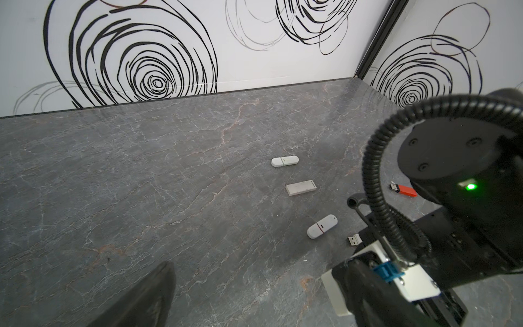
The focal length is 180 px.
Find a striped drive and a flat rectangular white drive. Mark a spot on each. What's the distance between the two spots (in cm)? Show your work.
Striped drive: at (322, 226), depth: about 29.2 cm
Flat rectangular white drive: at (300, 188), depth: about 33.1 cm
Difference across the image: about 5.8 cm
Depth difference = 33.1 - 29.2 = 3.9 cm
Total distance = sqrt(difference across the image^2 + depth difference^2) = sqrt(5.8^2 + 3.9^2) = 7.0 cm
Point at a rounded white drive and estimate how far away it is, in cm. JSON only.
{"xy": [285, 162], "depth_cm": 36.3}
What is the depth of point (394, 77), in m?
0.681
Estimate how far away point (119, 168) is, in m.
0.297
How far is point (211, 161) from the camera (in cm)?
34.0
